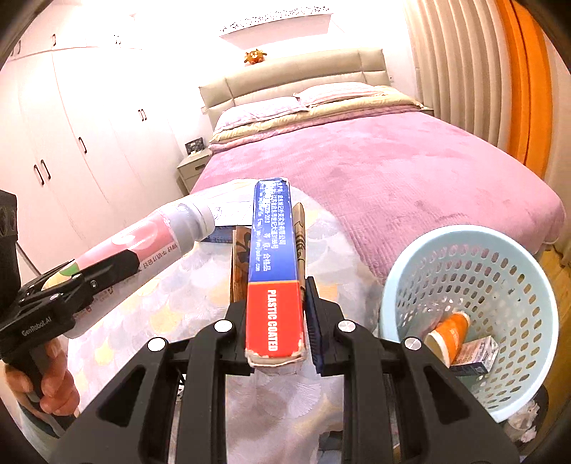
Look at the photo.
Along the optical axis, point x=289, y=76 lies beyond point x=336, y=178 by 36 inches.
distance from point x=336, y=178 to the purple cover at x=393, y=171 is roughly 9 inches
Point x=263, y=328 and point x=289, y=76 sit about 88 inches from each other.
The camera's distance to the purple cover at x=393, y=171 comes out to 29 inches.
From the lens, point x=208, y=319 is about 9 inches away.
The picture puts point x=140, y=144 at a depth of 59 inches.
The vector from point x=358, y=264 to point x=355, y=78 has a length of 87 inches.
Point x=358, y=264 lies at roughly 10 inches from the camera.
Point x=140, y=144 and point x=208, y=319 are 76 inches apart.
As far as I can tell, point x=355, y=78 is 67 inches from the camera.
